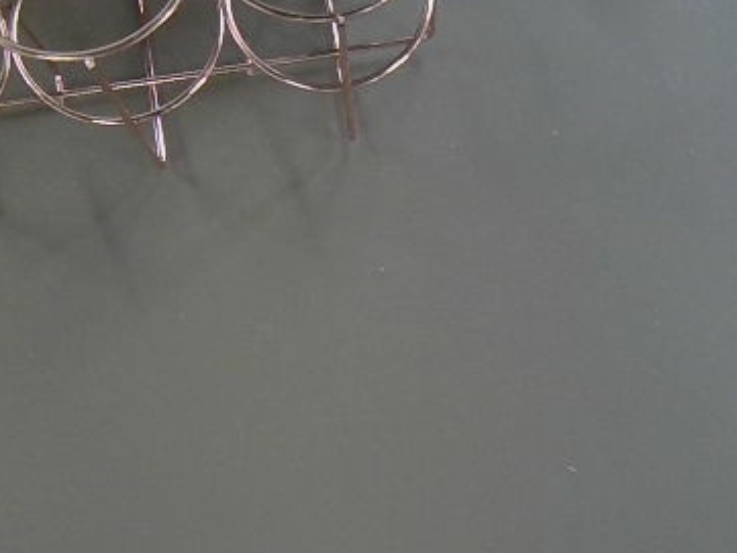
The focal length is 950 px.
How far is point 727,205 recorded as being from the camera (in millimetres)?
440

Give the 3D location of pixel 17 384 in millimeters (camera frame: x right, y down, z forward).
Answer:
(-155, 48, 428)

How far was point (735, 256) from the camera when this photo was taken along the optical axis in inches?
17.13

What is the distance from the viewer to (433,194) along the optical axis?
44.4 cm

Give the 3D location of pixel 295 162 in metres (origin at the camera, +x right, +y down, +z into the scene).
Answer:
(-0.034, -0.053, 0.448)

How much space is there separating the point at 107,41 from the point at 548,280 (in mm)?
236

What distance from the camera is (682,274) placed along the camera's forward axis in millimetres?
434

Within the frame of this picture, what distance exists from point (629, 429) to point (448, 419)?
0.082 m

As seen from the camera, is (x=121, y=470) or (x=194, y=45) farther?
(x=194, y=45)

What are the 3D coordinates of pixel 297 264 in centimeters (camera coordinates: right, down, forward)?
(-3.3, -0.5, 43.8)

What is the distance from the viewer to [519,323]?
43.0 cm

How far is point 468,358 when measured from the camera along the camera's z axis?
42.7cm

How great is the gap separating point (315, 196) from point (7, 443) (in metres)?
0.175

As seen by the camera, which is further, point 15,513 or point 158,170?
point 158,170

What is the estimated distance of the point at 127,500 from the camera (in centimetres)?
41.6

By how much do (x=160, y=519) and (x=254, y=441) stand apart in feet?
0.171

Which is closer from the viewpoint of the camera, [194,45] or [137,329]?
[137,329]

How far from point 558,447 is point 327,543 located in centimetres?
11.1

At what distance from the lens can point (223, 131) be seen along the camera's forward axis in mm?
452

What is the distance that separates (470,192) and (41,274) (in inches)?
7.83

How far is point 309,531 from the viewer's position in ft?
1.350
